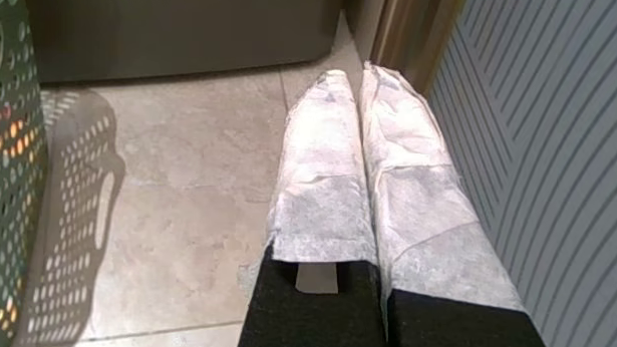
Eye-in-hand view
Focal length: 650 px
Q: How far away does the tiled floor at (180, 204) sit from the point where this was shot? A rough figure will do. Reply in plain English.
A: The tiled floor at (180, 204) is at a depth of 86 cm.
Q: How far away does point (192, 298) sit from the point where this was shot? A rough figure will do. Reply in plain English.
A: Point (192, 298) is at a depth of 79 cm.
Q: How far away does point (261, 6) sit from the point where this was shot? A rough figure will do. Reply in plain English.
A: Point (261, 6) is at a depth of 86 cm.
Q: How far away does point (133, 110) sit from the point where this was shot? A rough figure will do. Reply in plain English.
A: Point (133, 110) is at a depth of 93 cm.
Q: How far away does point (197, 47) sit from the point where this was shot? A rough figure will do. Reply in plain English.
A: Point (197, 47) is at a depth of 91 cm.
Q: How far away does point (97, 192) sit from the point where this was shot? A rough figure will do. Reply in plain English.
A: Point (97, 192) is at a depth of 85 cm.
